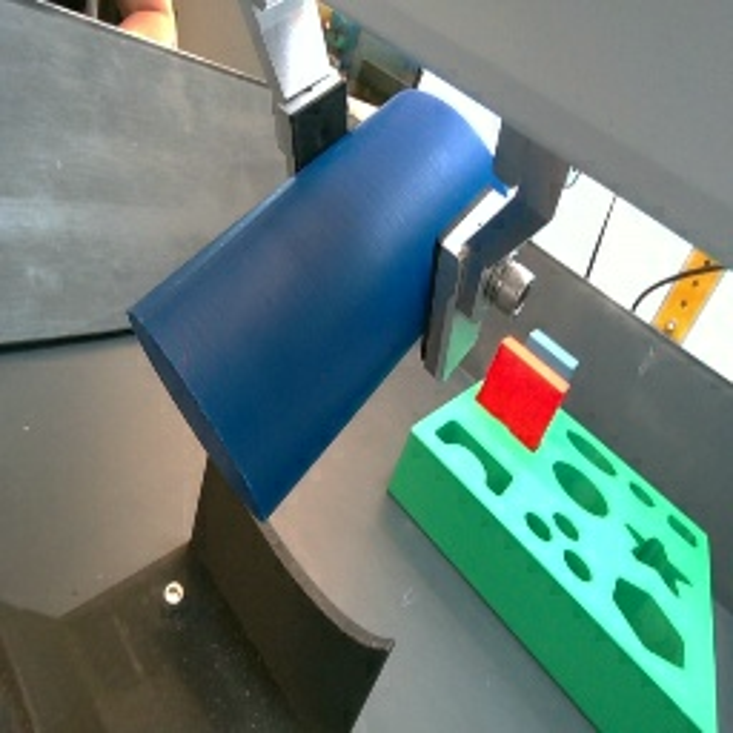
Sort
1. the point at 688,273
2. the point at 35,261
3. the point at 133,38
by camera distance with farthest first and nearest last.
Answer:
the point at 688,273 > the point at 133,38 > the point at 35,261

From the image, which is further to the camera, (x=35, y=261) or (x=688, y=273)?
(x=688, y=273)

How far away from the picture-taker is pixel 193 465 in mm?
307

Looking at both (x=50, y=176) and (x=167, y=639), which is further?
(x=50, y=176)

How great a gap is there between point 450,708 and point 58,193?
1.273 ft

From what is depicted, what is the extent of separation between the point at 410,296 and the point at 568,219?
728mm

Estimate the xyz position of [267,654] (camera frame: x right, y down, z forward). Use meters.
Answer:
(-0.046, 0.110, 0.226)

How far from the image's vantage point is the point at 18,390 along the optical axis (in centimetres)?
28.9

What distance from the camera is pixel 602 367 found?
51.5 centimetres

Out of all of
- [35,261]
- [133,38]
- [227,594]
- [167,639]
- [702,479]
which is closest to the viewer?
[167,639]

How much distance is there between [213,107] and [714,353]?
0.619 m

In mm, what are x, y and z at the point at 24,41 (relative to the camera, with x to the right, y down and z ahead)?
(-256, -187, 340)

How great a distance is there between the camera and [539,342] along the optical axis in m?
0.451

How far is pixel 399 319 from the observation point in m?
0.114

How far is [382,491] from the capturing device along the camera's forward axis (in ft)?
1.206

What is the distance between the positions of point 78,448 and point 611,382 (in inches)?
20.53

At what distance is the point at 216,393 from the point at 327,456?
0.282 m

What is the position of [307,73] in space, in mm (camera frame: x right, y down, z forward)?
(-15, -65, 131)

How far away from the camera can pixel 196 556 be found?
0.829ft

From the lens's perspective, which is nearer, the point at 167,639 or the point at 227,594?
the point at 167,639

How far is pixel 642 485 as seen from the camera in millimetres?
450

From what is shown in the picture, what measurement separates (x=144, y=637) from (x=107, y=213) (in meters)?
0.267

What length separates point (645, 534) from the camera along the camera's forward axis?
1.261ft
